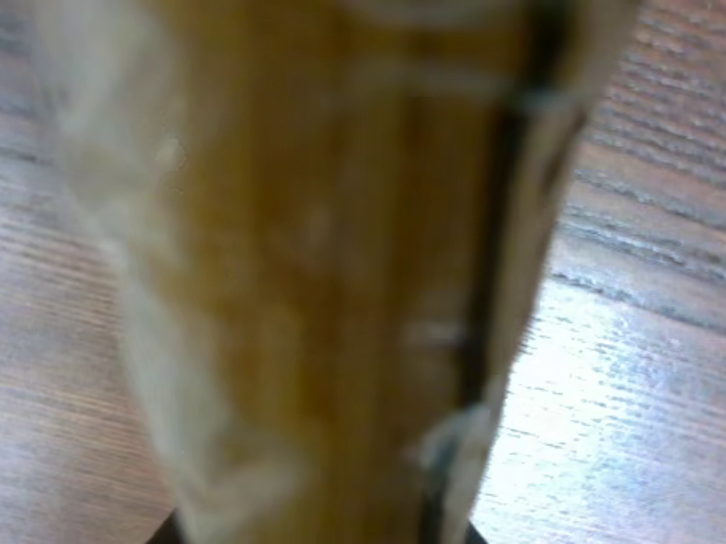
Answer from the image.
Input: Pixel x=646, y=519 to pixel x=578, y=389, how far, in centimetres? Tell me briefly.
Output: The 3D distance between pixel x=646, y=519 and pixel x=578, y=389 comes to 5.6 cm.
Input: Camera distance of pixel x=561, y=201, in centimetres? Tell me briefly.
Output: In this image, the depth of pixel x=561, y=201 is roughly 10.0 cm.
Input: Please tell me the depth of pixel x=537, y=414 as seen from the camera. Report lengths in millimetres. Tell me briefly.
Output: The range from the camera to pixel x=537, y=414 is 128 mm.
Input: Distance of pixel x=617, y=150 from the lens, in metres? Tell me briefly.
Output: The distance between the lens and pixel x=617, y=150 is 0.096 m.
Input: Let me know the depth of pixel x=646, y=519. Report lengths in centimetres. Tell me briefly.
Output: Pixel x=646, y=519 is at a depth of 14.7 cm.
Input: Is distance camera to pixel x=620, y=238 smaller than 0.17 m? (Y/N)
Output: Y
